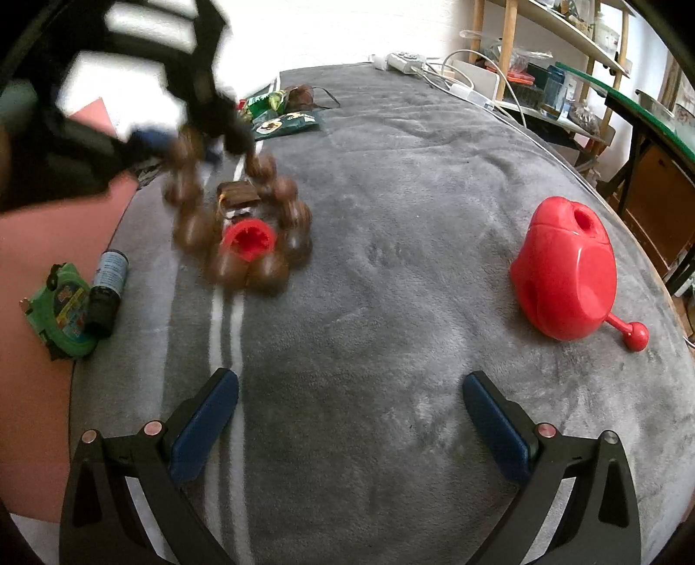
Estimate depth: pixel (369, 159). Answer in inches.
5.5 inches

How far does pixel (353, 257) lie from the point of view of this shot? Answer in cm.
9.9 centimeters

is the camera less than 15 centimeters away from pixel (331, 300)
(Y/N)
Y

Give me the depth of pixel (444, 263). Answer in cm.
9.6 centimeters

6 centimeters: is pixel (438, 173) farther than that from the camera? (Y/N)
Y

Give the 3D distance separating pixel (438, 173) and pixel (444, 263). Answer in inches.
2.6 inches

